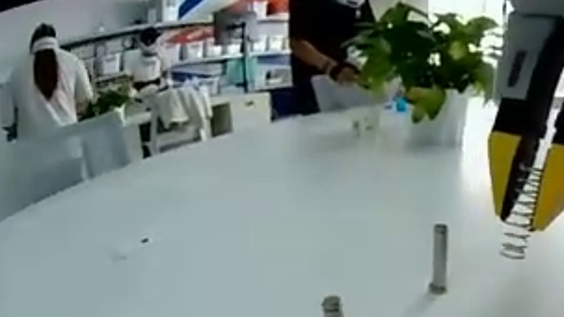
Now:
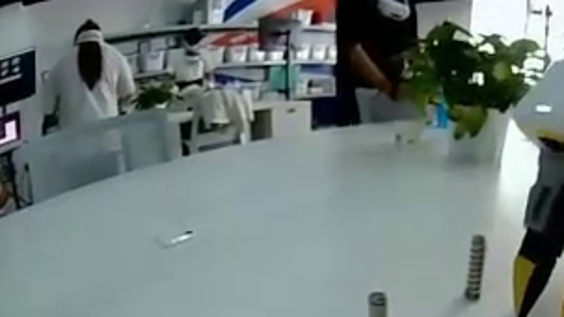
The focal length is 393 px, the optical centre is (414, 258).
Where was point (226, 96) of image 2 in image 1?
[183, 93]
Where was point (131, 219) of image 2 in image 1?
[89, 231]
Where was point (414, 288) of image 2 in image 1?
[375, 285]
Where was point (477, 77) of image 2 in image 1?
[434, 58]
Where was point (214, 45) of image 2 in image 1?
[171, 43]
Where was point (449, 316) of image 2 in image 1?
[414, 312]
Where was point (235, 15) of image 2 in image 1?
[190, 11]
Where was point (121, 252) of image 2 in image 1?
[80, 268]
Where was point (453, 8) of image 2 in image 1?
out of view
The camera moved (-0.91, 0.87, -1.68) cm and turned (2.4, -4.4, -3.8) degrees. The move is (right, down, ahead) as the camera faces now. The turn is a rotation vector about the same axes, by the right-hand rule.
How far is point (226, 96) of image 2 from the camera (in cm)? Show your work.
Same point in image 1: (183, 93)
Lens distortion: too large to triangulate
Estimated depth ≈ 223.4 cm
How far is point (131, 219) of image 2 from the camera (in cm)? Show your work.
Same point in image 1: (89, 231)
Lens distortion: too large to triangulate
Estimated depth ≈ 52.2 cm
